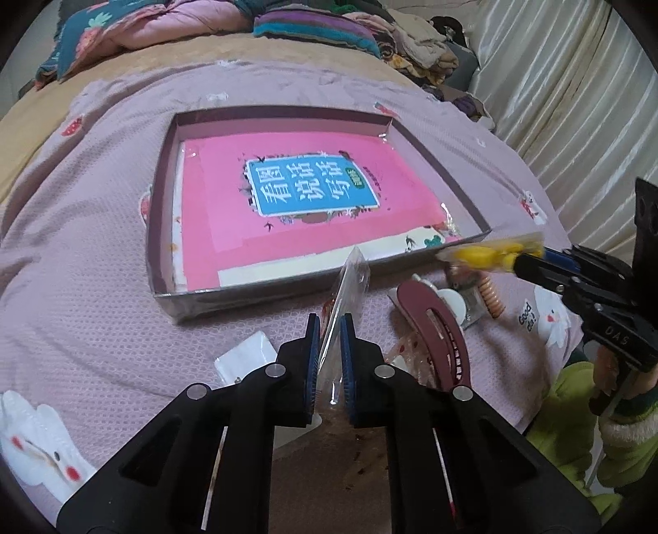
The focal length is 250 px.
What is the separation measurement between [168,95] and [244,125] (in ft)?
0.606

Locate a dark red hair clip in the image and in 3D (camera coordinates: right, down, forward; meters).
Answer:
[436,328], at (0.070, 0.043, 0.149)

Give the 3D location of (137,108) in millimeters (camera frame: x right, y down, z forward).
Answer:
(-286, -230, 244)

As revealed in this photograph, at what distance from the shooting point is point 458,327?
0.509ft

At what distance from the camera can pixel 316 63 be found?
0.557 meters

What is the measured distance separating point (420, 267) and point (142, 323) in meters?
0.229

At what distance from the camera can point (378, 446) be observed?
0.127 meters

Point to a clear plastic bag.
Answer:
[350, 284]

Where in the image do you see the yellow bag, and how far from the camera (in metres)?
[489, 252], 0.153 metres

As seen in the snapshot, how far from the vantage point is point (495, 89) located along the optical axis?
3.948ft

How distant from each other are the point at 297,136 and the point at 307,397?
0.298 meters

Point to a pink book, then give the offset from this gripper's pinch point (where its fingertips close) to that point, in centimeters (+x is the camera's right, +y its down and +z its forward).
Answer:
(296, 205), offset (-2.8, -8.5, 9.1)

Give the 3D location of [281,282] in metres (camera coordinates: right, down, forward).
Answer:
(-0.027, 0.012, 0.142)

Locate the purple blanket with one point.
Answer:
(82, 267)

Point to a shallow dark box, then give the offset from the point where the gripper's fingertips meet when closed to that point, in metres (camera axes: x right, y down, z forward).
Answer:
[162,197], offset (-0.131, -0.086, 0.034)

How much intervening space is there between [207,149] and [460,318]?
11.65 inches

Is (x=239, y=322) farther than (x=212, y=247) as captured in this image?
No

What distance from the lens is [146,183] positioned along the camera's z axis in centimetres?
18.8

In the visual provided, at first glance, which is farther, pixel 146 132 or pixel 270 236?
pixel 146 132

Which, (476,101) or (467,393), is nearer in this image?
(467,393)

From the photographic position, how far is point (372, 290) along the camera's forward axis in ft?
0.644

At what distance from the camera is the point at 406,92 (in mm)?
571

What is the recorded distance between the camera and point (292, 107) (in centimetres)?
26.9
